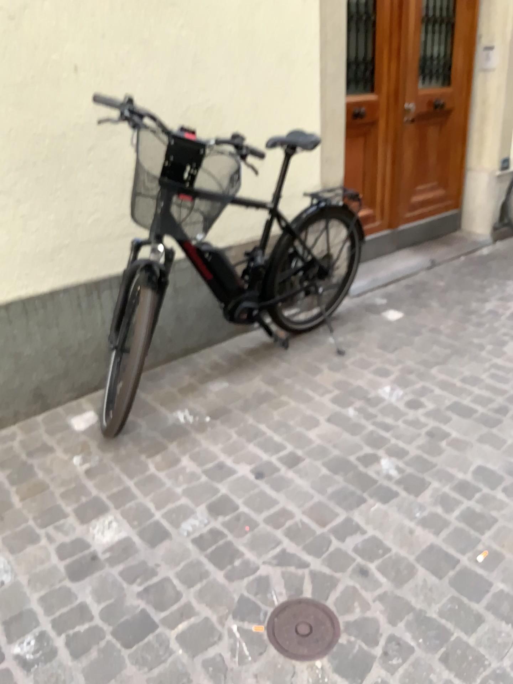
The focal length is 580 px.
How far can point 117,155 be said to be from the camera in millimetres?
2406

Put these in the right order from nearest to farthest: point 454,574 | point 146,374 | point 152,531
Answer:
point 454,574, point 152,531, point 146,374

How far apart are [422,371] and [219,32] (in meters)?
1.77

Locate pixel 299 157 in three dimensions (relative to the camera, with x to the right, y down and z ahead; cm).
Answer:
(22, -95, 302)

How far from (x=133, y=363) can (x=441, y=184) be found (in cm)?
327

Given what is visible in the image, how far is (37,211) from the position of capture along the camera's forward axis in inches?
88.7

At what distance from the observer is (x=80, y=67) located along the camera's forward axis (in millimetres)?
2191

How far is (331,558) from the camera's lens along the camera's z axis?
170 cm

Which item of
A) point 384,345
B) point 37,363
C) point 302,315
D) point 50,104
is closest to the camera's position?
point 50,104

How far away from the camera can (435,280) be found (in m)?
3.78

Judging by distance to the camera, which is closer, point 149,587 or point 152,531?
point 149,587

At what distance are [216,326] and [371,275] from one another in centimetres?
136

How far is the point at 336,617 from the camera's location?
1522 millimetres

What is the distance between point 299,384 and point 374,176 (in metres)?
1.93

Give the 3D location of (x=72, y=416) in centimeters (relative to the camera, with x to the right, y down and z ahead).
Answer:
(-79, 33, 245)

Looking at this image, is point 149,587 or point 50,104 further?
point 50,104

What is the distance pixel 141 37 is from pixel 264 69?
2.14 ft

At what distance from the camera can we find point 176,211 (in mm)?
1966

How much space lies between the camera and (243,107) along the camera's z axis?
8.89 feet

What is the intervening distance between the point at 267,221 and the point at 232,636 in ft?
5.50

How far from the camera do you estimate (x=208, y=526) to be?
1.84 metres

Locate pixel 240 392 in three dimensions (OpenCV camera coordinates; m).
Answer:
(-0.08, 0.23, 2.57)

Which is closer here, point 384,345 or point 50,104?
point 50,104
